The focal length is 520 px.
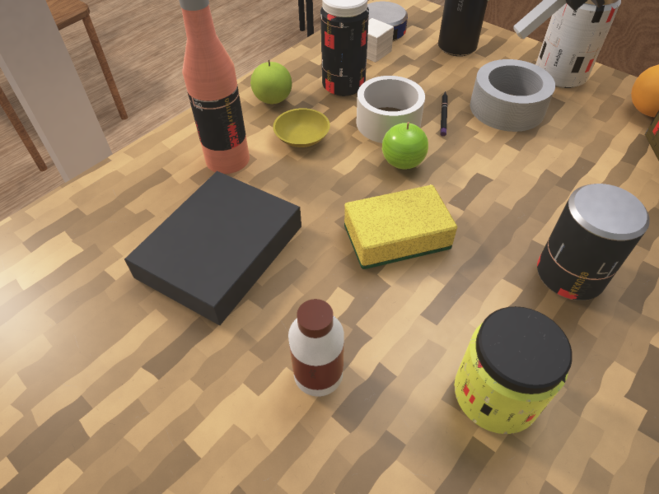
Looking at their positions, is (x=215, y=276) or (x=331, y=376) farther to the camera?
(x=215, y=276)

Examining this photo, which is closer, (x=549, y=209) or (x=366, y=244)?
(x=366, y=244)

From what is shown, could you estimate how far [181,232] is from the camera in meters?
0.578

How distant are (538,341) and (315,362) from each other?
184 millimetres

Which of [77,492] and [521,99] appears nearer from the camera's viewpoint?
[77,492]

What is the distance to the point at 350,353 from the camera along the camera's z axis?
523mm

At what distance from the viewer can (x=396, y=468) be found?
453mm

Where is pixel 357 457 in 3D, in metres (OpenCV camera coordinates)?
(0.024, 0.187, 0.459)

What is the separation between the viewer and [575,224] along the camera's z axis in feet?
1.622

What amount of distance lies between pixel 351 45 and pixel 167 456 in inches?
22.36

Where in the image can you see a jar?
(512, 369)

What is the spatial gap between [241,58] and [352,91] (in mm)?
1779

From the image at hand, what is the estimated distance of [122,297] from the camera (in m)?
0.568

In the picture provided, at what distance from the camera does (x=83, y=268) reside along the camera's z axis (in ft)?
1.946

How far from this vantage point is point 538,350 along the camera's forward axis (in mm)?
414

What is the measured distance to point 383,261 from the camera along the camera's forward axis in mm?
589

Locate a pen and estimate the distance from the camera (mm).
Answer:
[444,114], 752 mm

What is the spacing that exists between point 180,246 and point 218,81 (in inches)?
7.56

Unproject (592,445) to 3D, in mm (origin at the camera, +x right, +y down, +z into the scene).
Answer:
(236, 178, 464)

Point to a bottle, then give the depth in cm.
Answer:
[316, 348], 43.1 cm
